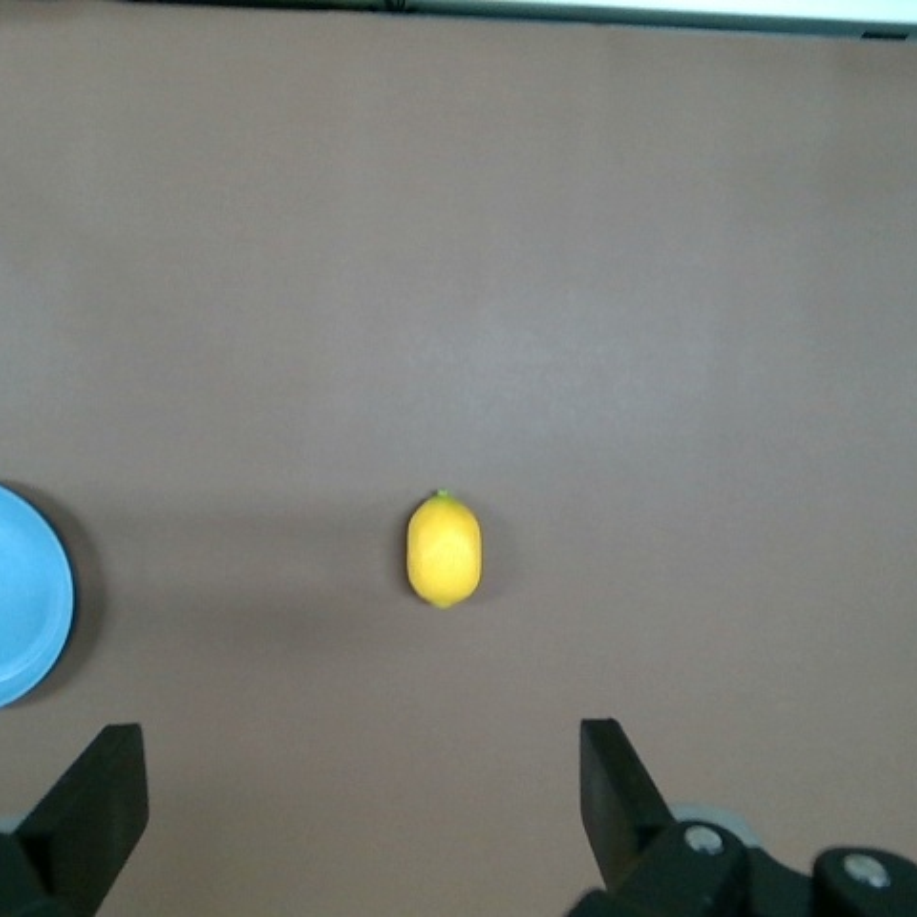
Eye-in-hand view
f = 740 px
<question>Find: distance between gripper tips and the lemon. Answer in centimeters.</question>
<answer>39.9</answer>
